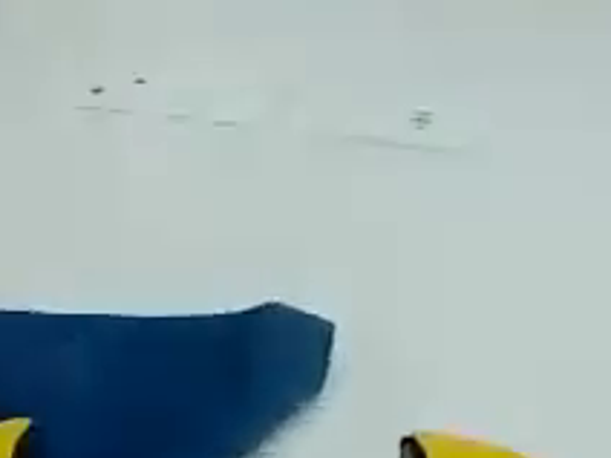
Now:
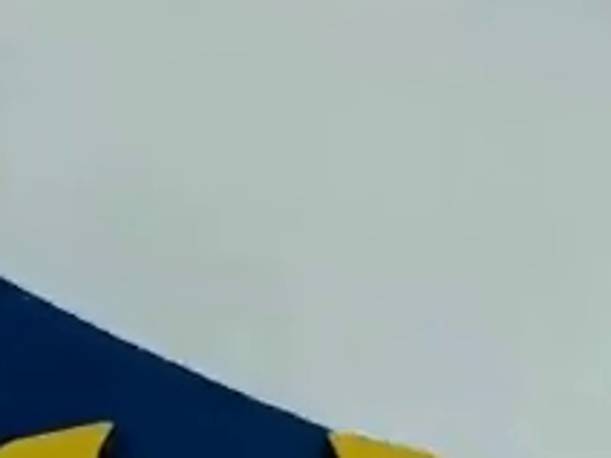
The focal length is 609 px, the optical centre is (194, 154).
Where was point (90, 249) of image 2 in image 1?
out of view
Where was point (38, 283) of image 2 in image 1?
out of view
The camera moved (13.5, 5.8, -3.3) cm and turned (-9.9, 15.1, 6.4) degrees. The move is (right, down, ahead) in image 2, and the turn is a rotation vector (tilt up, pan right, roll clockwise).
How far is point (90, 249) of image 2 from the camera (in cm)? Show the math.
In image 1: out of view, so can't triangulate
Depth by eye ≈ 25.5 cm
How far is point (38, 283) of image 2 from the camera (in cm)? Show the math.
In image 1: out of view, so can't triangulate
Depth by eye ≈ 23.9 cm
